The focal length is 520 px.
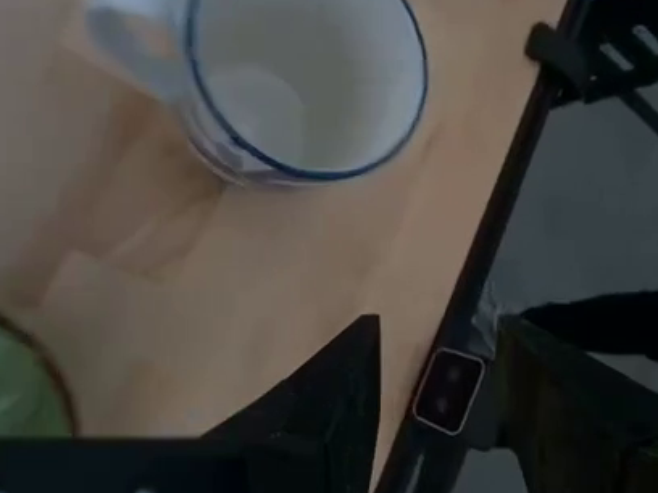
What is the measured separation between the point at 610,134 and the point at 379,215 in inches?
59.90

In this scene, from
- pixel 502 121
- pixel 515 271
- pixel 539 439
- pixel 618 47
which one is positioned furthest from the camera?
pixel 515 271

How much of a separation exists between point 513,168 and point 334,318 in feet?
0.530

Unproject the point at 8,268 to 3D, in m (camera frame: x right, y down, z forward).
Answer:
(-0.134, 0.009, 0.238)

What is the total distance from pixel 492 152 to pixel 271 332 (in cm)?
18.5

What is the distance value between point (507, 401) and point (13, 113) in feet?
0.782

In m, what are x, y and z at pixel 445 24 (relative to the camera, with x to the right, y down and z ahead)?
(0.075, -0.142, 0.328)

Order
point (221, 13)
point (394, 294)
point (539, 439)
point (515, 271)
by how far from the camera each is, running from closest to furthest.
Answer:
point (539, 439) < point (221, 13) < point (394, 294) < point (515, 271)

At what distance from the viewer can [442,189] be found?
322mm

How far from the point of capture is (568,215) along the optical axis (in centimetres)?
143.3

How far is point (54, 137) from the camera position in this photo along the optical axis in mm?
246

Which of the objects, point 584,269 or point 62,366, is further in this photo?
point 584,269

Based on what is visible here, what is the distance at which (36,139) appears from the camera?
0.798 ft

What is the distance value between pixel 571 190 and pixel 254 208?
1391mm

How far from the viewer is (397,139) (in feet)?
0.617

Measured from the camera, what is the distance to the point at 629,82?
557 millimetres

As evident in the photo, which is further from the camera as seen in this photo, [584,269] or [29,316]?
[584,269]

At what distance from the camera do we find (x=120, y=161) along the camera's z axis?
25.5 cm

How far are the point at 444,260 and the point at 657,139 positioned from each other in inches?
66.73

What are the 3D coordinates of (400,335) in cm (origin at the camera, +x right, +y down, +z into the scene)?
(4.3, 5.3, 30.7)

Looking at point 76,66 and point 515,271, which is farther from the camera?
point 515,271

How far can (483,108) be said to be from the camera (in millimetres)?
337

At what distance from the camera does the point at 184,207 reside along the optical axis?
265 mm
